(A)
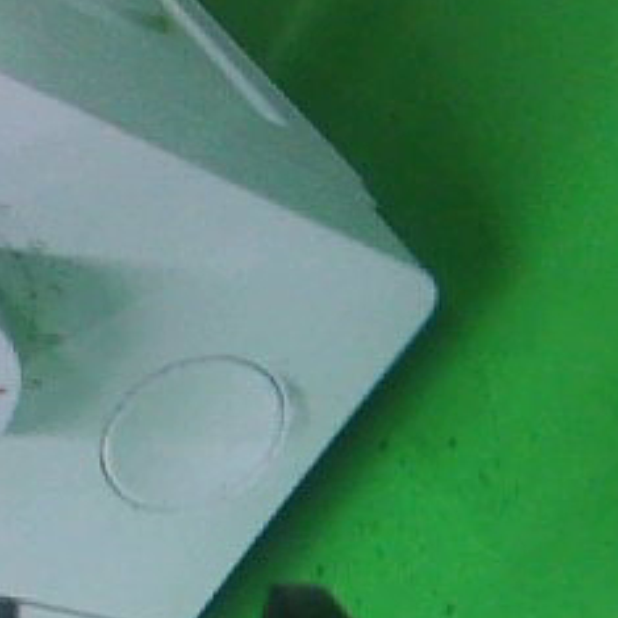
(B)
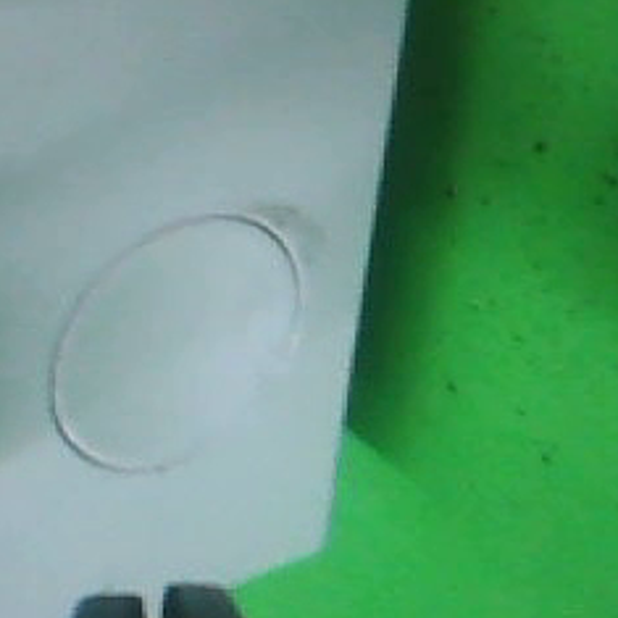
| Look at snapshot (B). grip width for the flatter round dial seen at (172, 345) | 0.033 m |
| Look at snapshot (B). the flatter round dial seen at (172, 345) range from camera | 0.148 m |
